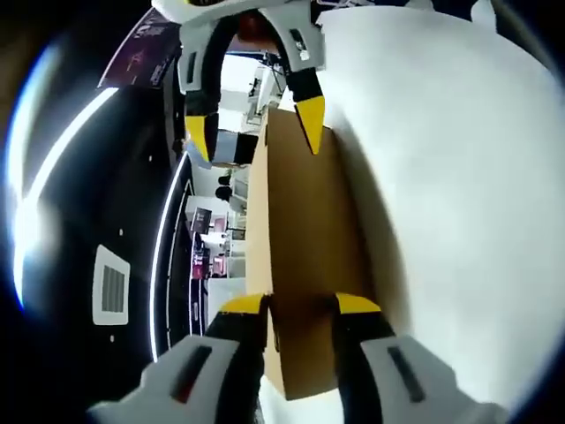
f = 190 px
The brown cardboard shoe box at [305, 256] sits 0.13m from the camera.
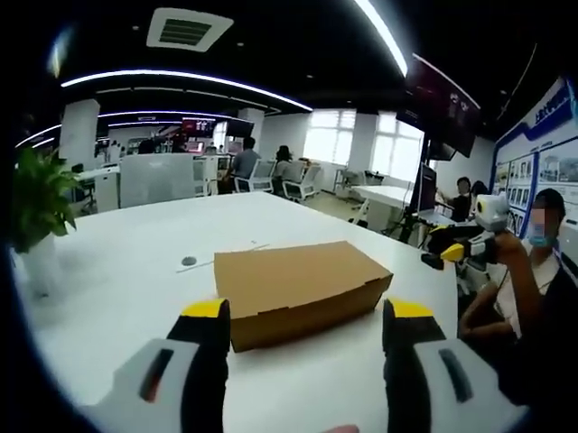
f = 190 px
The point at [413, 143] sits 4.05m from the camera.
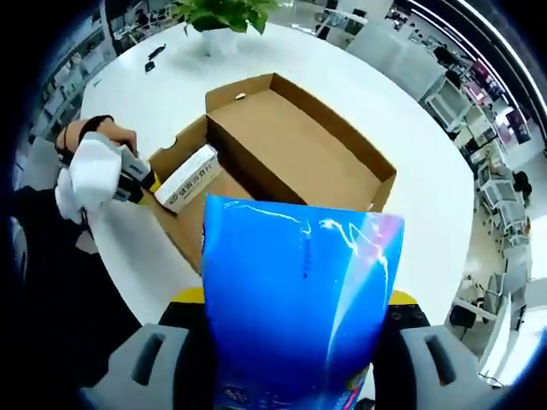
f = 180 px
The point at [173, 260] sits 0.26m from the camera.
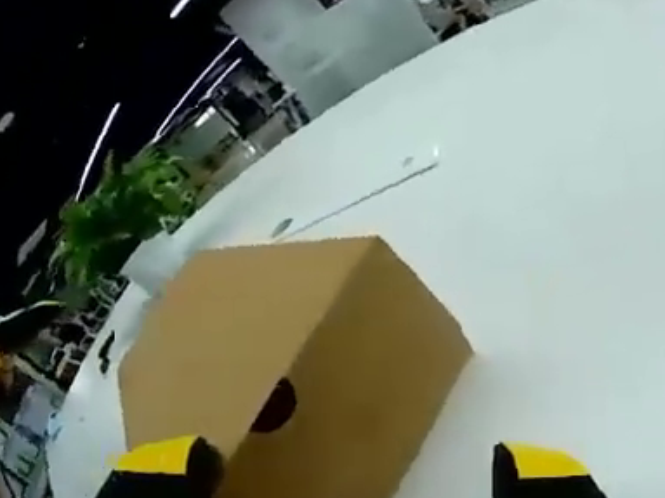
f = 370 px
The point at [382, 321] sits 0.14m from the camera.
